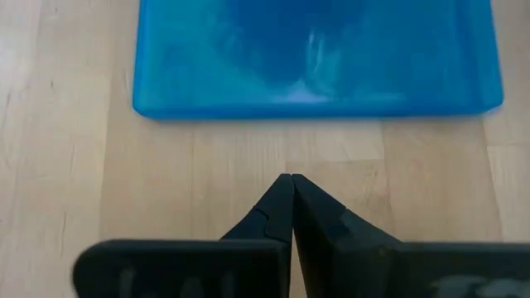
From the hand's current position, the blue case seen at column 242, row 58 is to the left.
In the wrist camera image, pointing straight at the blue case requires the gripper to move up.
